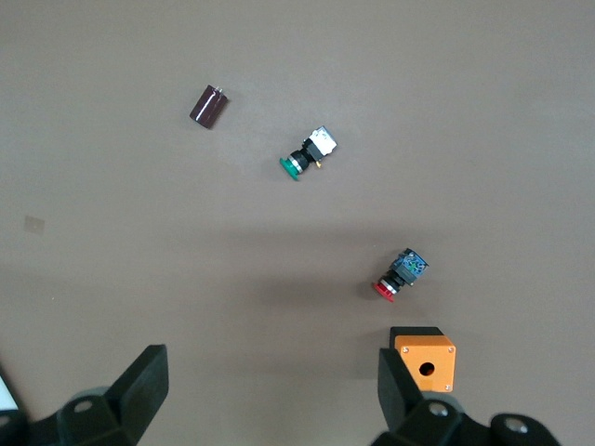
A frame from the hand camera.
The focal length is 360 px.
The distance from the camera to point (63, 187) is 52.7 cm.
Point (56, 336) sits 56.4 cm from the camera.
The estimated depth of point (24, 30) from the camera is 49.3 cm.
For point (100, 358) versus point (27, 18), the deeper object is point (100, 358).
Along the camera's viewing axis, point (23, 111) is 51.0 cm out.
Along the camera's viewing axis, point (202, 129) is 51.2 cm out.
